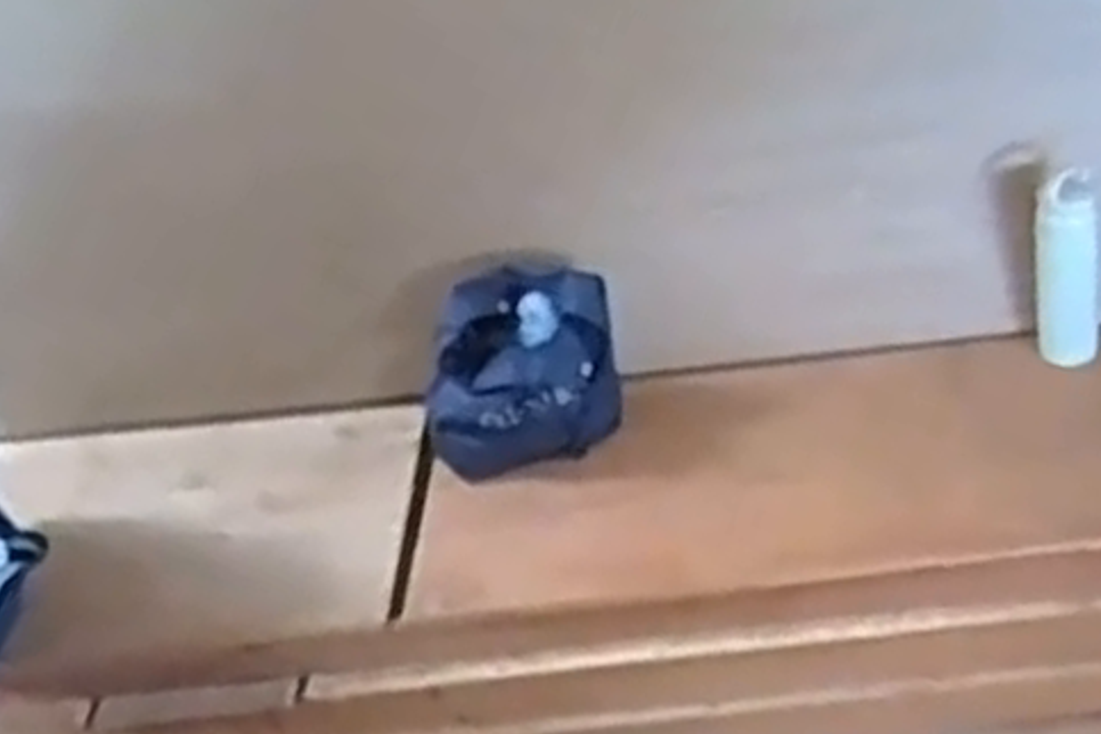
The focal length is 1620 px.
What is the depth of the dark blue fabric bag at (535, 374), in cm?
174.6
